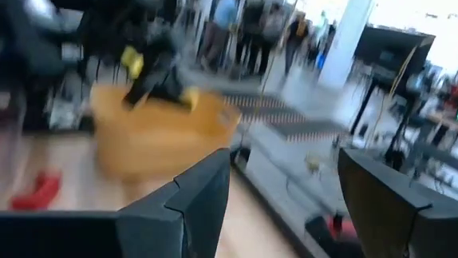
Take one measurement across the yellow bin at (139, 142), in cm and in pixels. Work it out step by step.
True size ≈ 25.2 cm
Edges: (96, 131), (231, 138)
Apparent size = √((231 − 96)² + (138 − 131)²) = 135 px
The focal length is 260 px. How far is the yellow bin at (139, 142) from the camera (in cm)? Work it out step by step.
Depth = focal length × true size ÷ apparent size = 260 × 25.2 ÷ 135 = 48.5 cm
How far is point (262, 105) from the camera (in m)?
4.068
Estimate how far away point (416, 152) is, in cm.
271.4
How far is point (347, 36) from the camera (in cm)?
497.5
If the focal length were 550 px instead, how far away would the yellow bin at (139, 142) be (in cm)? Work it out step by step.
Depth = focal length × true size ÷ apparent size = 550 × 25.2 ÷ 135 = 102.7 cm
